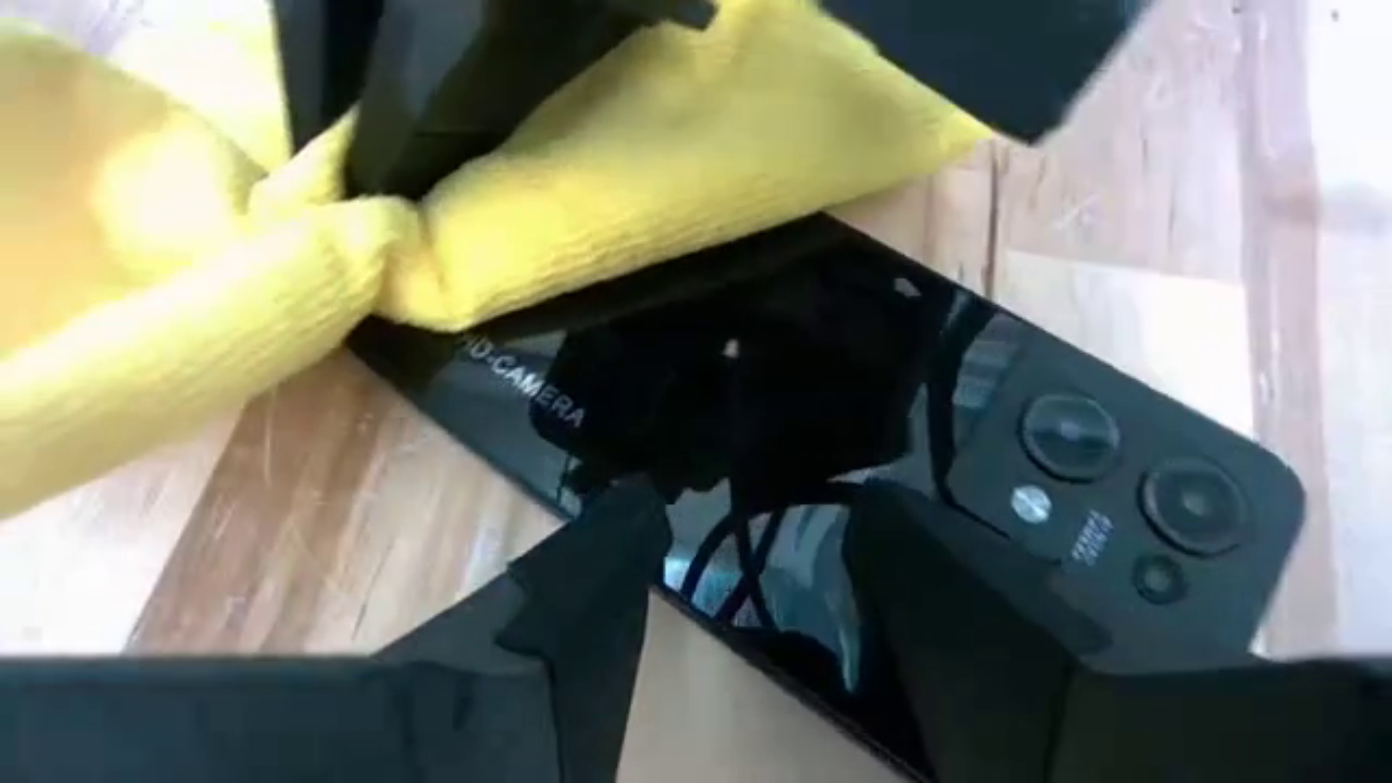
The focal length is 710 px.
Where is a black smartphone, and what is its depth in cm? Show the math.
Location: (779, 373)
Opposite edges: (722, 639), (921, 267)
Apparent size = sqrt((921 - 722)^2 + (639 - 267)^2) = 422 px
Physical size ≈ 7.3 cm
Depth = focal length * physical size / apparent size = 710 * 7.3 / 422 = 12.3 cm
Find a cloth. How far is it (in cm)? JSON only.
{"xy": [688, 133], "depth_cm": 12.6}
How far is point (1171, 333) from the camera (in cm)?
12.5
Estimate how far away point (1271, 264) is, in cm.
12.7
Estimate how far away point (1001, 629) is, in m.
0.068
